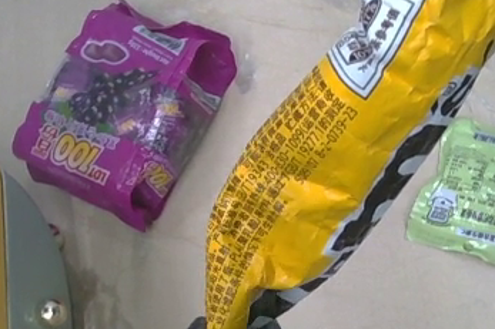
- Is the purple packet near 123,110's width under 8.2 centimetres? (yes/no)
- No.
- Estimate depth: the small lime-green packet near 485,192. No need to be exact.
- About 40 centimetres.
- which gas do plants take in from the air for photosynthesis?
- carbon dioxide
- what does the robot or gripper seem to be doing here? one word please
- grasping
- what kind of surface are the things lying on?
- they're on a smooth, pale beige surface.
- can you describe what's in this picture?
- a yellow and black packet covered in small printed text is in the foreground, reaching from the bottom up to the top right. behind it are a purple packet with a clear window on the left and a light green packet on the right. part of a rounded grey object shows at the lower left edge.
